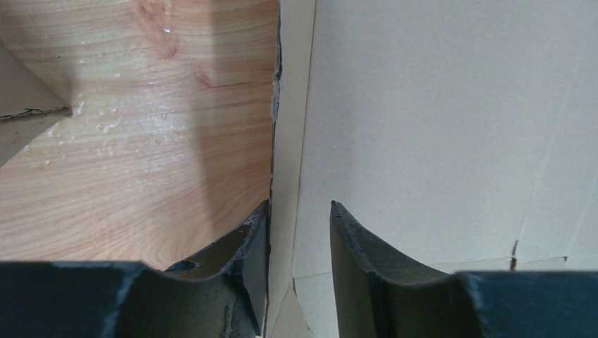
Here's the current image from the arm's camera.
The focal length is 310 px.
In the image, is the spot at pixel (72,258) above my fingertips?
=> no
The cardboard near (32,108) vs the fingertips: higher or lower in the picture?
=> higher
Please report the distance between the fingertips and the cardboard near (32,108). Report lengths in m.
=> 0.113 m
